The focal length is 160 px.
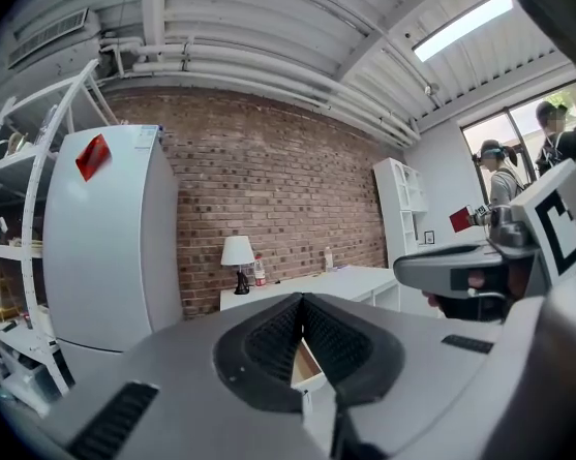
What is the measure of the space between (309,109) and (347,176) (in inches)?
36.41

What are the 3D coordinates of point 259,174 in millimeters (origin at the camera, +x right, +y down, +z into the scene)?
(-238, -452, 1208)

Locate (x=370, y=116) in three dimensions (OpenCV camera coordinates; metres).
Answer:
(1.056, -1.450, 1.547)

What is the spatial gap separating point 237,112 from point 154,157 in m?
1.054

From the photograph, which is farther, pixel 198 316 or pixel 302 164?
pixel 302 164

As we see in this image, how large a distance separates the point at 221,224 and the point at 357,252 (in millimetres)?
1328

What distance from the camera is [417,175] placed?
1.902m

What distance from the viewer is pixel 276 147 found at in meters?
1.291

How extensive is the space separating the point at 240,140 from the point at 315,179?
77.2 cm

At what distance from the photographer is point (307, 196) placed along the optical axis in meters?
1.373

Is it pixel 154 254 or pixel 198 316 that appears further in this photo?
pixel 198 316

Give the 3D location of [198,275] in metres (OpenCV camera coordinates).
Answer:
(-0.610, 0.315, 0.973)

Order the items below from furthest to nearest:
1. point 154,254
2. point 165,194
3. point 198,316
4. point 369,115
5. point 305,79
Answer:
point 369,115 > point 305,79 > point 198,316 > point 165,194 > point 154,254

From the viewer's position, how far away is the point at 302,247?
130.6 centimetres

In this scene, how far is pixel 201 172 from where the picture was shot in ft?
3.371

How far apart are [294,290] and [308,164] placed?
3.693ft

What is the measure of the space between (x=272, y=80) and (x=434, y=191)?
2809 mm

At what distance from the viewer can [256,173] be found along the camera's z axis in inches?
47.27

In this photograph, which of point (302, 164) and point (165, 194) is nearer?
point (165, 194)

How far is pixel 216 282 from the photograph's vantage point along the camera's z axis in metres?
1.017

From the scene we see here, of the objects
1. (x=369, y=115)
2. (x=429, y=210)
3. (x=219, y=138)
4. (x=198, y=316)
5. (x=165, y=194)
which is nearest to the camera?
(x=165, y=194)

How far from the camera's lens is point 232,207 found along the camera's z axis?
1.106 metres

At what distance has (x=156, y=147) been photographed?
0.471m
